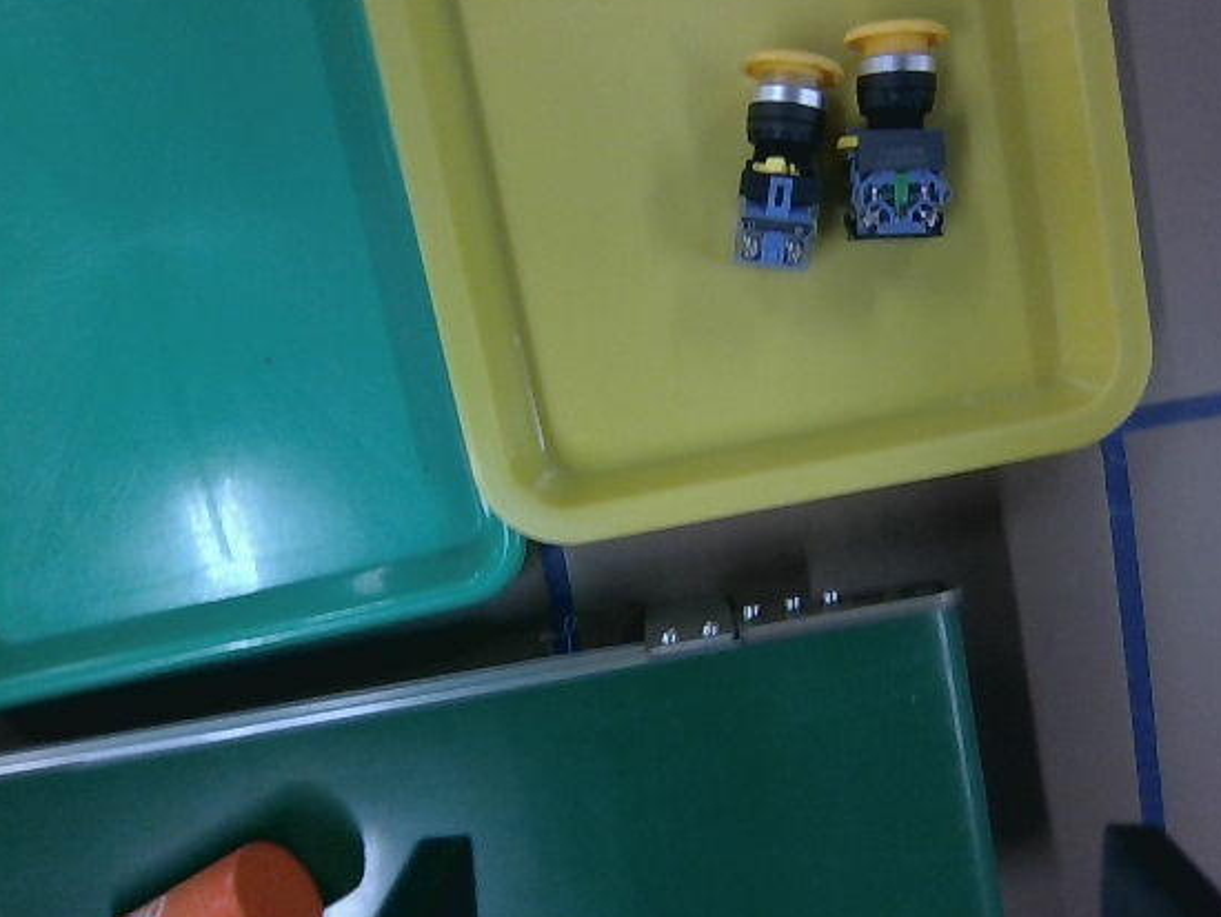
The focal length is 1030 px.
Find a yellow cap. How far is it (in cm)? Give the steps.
Location: (891, 36)
Endpoints: (844, 41), (948, 31)
Span in pixels = sqrt((948 - 844)**2 + (41 - 31)**2) = 104 px
True span ~ 3.7 cm
Depth = focal length * true span / span in pixels = 1030 * 3.7 / 104 = 36.6 cm
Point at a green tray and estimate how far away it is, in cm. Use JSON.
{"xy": [229, 469], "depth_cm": 41.8}
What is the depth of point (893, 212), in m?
0.382
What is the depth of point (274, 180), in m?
0.401
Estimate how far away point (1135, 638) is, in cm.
43.8
